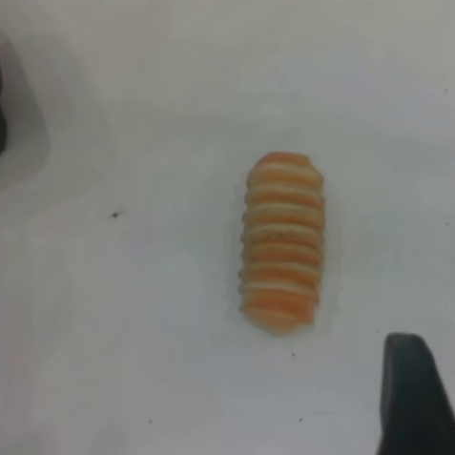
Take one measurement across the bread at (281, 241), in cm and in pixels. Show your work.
Actual size ≈ 6.0 cm
Endpoints: (243, 240), (322, 244)
Size in pixels = √((322 − 243)² + (244 − 240)²) = 79 px
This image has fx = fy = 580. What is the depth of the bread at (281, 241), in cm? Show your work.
Depth = focal length × actual size / size in pixels = 580 × 6.0 / 79 = 44.1 cm
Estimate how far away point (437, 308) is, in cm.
44.1
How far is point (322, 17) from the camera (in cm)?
57.7
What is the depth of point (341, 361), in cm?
42.6
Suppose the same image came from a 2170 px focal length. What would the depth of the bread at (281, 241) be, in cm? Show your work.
Depth = focal length × actual size / size in pixels = 2170 × 6.0 / 79 = 164.8 cm
